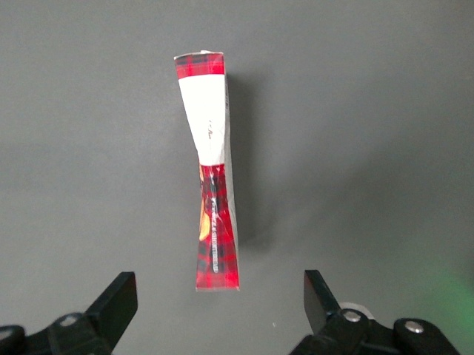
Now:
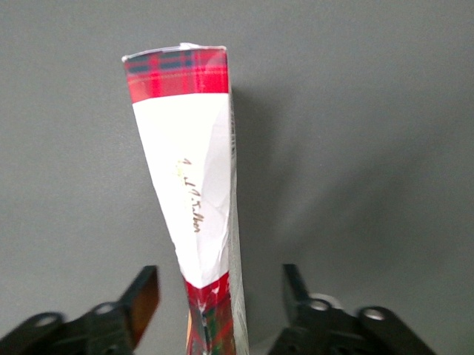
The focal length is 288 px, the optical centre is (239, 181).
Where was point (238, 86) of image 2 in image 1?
[231, 73]
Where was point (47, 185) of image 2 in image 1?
[107, 137]
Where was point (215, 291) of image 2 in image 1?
[218, 170]
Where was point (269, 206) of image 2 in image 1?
[251, 151]
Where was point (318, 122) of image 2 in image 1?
[281, 96]
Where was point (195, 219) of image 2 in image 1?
[209, 132]
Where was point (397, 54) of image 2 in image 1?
[331, 53]
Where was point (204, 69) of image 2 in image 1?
[212, 63]
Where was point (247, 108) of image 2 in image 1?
[236, 87]
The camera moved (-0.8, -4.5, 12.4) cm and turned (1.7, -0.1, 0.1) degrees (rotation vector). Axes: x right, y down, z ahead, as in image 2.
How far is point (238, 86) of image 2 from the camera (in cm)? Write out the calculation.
Same point in image 1: (231, 73)
Lens distortion: small
With the camera's turn undone = (231, 73) rotated by (-1.7, 0.1, -0.1) degrees = (231, 83)
Shift in x = 231 - 238 = -7 px, too small to triangulate
Depth by eye ~ 20.9 cm
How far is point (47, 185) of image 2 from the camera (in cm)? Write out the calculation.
Same point in image 1: (107, 137)
Lens distortion: small
With the camera's turn undone = (107, 137) rotated by (-1.7, 0.1, -0.1) degrees = (108, 146)
Shift in x = 108 - 47 = 61 px
Pixels from centre = 108 - 239 = -131 px
Depth = (focal length * move right - pixels from centre * move ahead) / shift = (288 * (-0.8) - (-131) * 12.4) / 61 = (-230.4 - (-1624.4)) / 61 = 1394 / 61 = 22.9 cm
